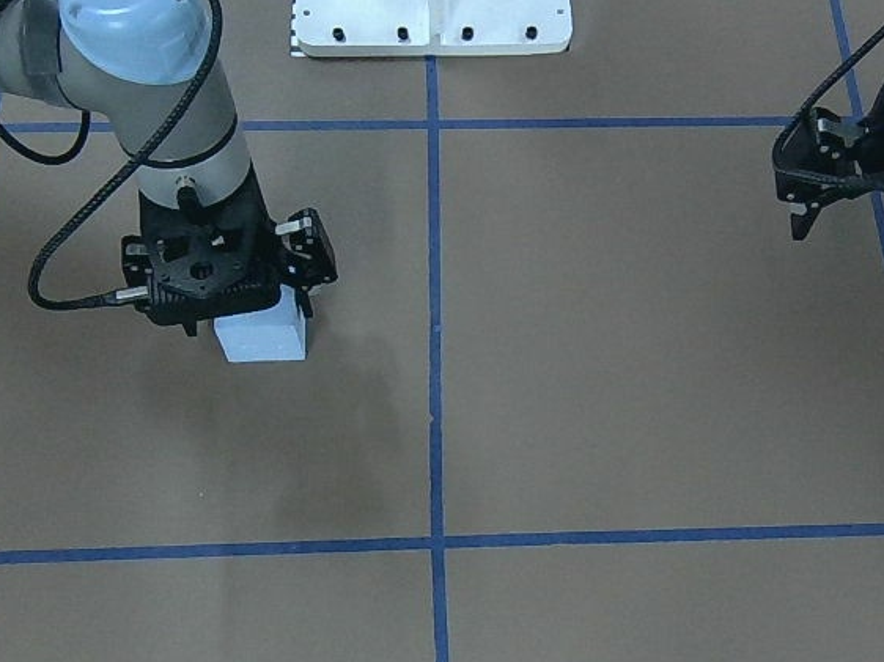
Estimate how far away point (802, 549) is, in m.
0.845
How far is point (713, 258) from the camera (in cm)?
95.6
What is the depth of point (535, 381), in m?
0.892
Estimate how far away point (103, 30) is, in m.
0.581
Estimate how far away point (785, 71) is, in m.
1.048
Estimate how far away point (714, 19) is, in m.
1.069
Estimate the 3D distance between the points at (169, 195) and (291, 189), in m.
0.282
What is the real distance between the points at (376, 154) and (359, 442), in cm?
27.8
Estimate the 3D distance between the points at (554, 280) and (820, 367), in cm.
23.7
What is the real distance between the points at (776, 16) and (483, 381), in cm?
49.5
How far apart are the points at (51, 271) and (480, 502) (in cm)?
42.6
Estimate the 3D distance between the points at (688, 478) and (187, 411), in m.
0.405
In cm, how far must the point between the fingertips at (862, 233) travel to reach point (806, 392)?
19.9
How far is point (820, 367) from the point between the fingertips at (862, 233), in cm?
20.1
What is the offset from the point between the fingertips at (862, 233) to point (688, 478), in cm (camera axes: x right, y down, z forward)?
-9.7, 17.5, 13.2
